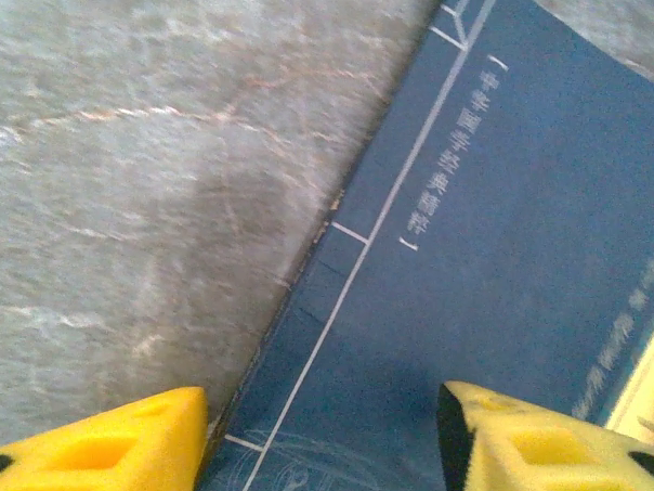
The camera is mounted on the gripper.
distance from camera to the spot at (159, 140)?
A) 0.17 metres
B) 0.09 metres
B
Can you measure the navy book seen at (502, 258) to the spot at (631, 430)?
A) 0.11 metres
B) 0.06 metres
B
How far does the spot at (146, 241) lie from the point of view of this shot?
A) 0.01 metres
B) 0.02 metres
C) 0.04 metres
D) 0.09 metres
D
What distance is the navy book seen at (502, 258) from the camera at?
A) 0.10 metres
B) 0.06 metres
A
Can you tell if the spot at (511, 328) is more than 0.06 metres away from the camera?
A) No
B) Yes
B
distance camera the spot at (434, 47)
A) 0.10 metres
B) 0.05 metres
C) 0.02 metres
A
